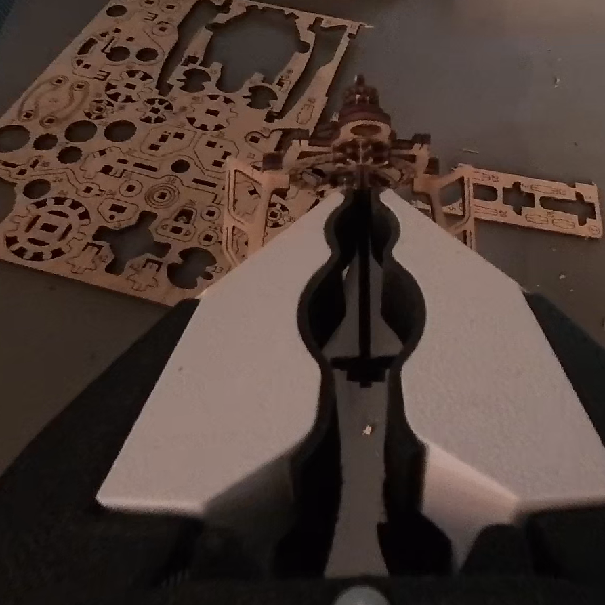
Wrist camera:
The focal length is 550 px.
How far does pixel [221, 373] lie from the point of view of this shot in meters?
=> 0.085 m
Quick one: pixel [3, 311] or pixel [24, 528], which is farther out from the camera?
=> Pixel [3, 311]
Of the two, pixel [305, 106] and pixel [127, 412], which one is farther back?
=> Pixel [305, 106]
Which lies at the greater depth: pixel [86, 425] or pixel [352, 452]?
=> Pixel [352, 452]
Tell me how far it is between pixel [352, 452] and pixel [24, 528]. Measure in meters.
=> 0.127 m
